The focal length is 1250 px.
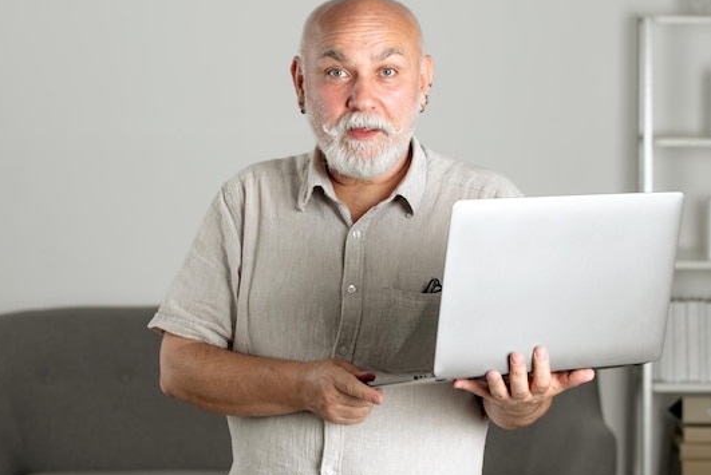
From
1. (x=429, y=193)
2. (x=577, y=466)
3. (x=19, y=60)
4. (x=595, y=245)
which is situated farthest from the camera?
(x=19, y=60)

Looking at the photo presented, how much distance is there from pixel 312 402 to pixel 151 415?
234 cm

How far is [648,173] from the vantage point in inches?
144

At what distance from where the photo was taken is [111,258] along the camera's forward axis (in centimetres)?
406

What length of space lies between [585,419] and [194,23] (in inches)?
68.8

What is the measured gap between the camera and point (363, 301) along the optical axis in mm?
1742

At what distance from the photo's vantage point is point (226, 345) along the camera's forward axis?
5.83ft

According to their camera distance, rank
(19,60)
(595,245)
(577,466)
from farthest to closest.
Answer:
(19,60)
(577,466)
(595,245)

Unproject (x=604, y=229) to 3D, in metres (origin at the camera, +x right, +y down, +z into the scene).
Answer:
(0.30, -0.01, 1.49)

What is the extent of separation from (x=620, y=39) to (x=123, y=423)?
198 cm

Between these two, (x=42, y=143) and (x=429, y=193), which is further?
(x=42, y=143)

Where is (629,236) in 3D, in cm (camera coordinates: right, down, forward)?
(33, 0, 151)

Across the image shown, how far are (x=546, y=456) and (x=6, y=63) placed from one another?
2.09m

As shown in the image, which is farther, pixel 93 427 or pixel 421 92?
pixel 93 427

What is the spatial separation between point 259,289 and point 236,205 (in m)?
0.13

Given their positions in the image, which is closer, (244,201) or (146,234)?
(244,201)

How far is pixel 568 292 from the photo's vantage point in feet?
4.96

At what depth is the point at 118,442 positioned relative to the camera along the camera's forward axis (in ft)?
12.6

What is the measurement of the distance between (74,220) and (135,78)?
50 centimetres

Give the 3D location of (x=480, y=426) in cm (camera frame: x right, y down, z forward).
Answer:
(17, 26, 173)

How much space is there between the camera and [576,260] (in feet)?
4.93

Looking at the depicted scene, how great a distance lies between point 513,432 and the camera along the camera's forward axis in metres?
3.81

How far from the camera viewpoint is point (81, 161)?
13.2 feet
